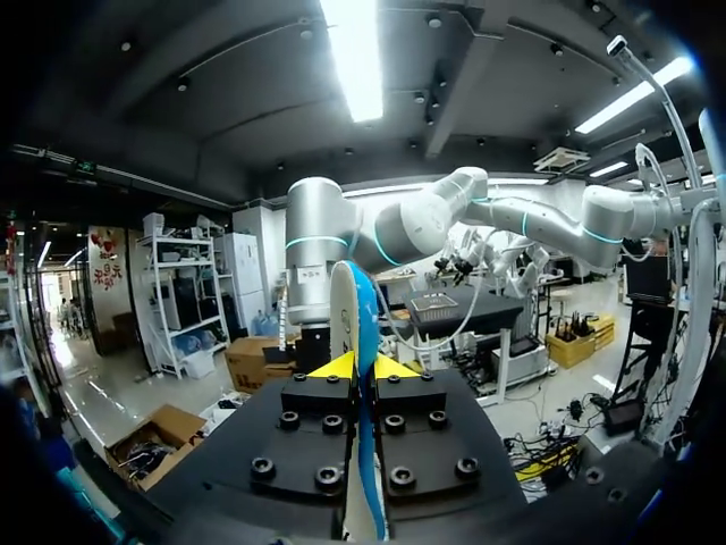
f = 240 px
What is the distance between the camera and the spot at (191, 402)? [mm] 1598 millimeters or so.
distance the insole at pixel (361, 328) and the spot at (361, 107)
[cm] It's about 226.8 centimeters.
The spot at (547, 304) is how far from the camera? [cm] Looks like 189.3 centimeters.
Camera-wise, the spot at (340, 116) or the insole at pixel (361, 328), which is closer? The insole at pixel (361, 328) is in front.
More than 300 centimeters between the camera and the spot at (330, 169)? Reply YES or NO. YES
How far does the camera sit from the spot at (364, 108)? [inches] That's 73.2 inches.
